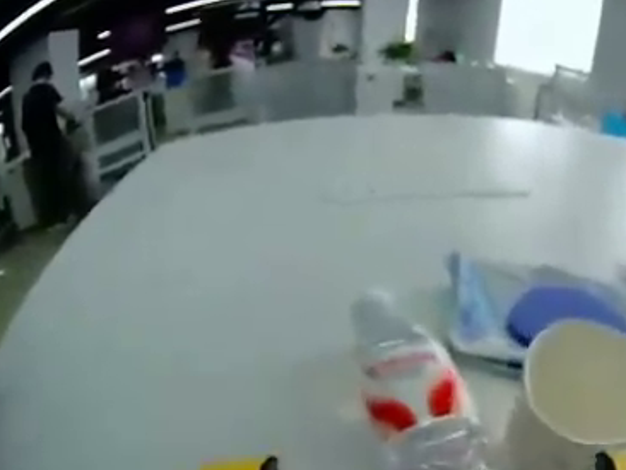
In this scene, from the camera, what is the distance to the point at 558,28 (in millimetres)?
2555

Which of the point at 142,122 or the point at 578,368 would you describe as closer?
the point at 578,368

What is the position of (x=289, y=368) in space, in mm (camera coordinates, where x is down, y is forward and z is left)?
(89, 239, 19)

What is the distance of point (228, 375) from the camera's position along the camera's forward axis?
0.790ft

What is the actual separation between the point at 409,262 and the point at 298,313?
4.66 inches

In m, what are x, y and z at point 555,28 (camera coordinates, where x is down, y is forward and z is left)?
(-2.215, 2.597, -2.090)

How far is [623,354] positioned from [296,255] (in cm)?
29.7

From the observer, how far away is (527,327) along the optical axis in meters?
0.22

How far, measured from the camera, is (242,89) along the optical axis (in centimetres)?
219.8

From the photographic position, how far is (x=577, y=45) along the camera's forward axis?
2.38 metres

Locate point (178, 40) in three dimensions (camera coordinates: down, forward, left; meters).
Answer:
(-2.382, 3.793, 1.810)

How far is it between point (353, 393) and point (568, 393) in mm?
131

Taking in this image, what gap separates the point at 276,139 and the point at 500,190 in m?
0.51

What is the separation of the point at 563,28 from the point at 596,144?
2.84 m

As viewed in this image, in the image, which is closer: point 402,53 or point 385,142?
point 385,142

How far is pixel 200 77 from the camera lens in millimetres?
2227

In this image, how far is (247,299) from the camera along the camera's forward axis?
0.31 metres

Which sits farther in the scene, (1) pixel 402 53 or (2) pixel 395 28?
(2) pixel 395 28

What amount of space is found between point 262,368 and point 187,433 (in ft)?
0.23

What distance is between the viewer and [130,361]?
0.867ft

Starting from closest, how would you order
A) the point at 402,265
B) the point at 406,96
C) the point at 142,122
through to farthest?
1. the point at 402,265
2. the point at 142,122
3. the point at 406,96

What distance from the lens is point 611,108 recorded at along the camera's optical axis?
4.771ft

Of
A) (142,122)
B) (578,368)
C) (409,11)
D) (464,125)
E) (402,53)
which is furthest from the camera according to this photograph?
(409,11)
